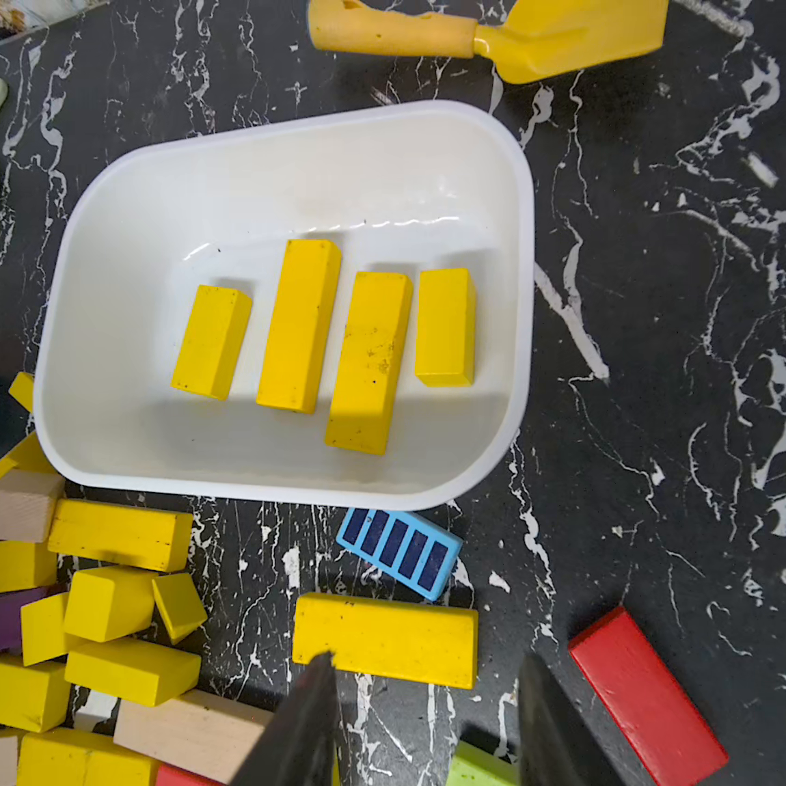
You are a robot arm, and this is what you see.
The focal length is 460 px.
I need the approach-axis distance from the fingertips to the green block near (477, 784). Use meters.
0.048
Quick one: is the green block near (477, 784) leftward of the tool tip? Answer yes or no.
No
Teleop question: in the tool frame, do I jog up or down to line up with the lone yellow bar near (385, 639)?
down
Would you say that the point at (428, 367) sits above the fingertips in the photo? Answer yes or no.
Yes
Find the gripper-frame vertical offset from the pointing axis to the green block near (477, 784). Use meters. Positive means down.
0.132
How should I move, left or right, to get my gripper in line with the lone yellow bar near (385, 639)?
left
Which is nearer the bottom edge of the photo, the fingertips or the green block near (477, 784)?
The green block near (477, 784)
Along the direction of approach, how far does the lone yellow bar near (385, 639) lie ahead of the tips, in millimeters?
87
